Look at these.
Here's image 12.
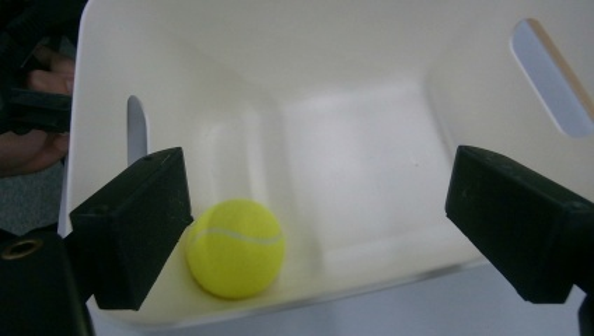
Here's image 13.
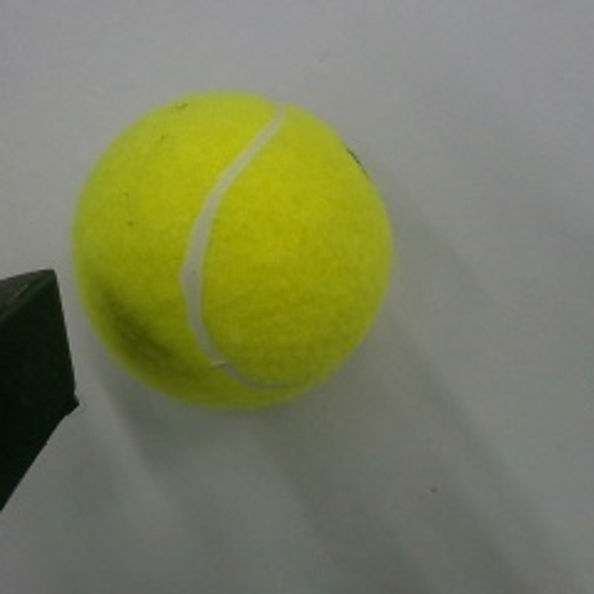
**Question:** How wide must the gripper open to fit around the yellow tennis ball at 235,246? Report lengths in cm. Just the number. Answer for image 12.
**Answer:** 6.8

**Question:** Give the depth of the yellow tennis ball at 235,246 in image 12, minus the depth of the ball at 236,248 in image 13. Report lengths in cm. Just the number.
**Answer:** 11.9

